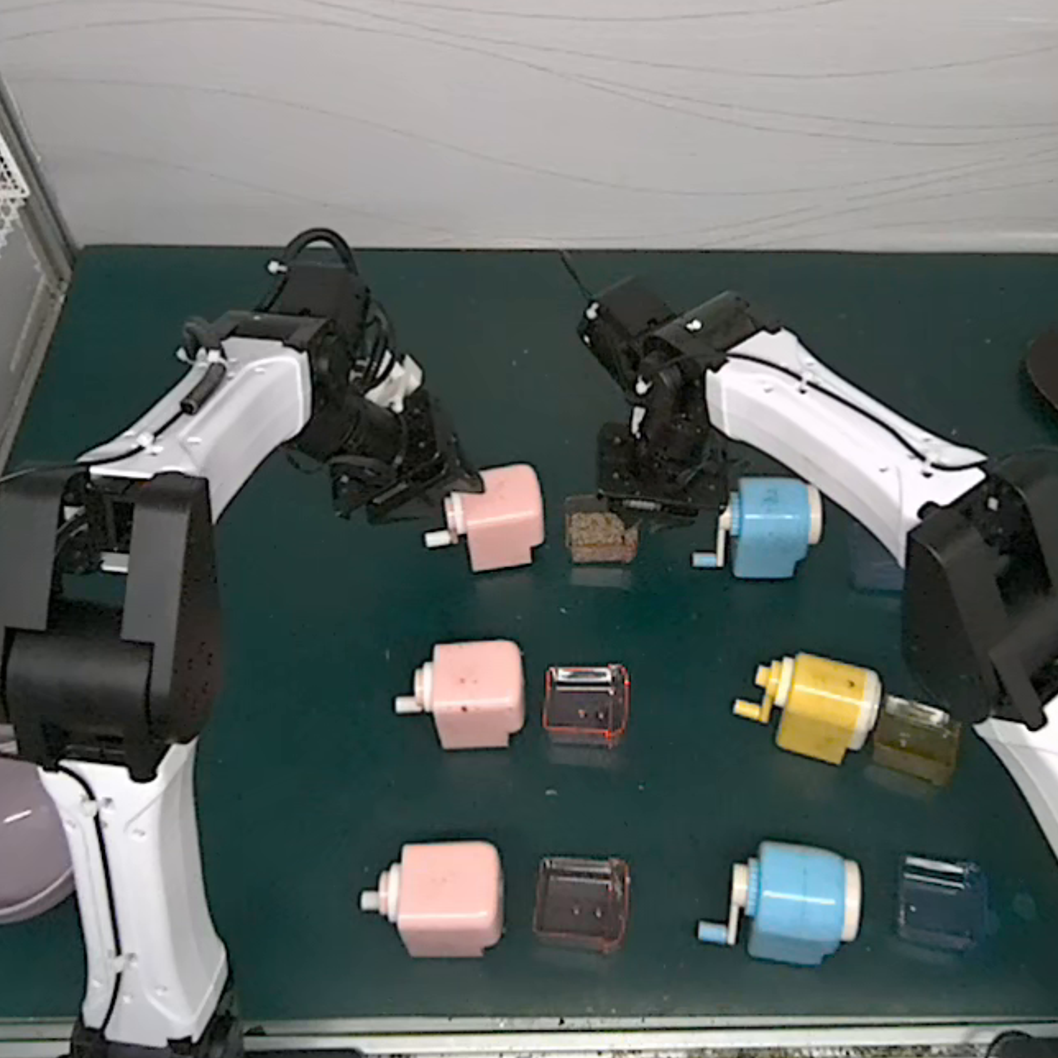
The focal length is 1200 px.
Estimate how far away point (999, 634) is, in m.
0.63
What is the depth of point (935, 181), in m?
1.20
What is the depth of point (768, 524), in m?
0.94
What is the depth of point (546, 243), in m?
1.25
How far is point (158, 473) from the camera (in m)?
0.57
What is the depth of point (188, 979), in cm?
63.5
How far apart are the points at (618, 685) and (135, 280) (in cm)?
66.6
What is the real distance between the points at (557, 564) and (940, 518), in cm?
45.3
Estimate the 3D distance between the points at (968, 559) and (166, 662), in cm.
39.1
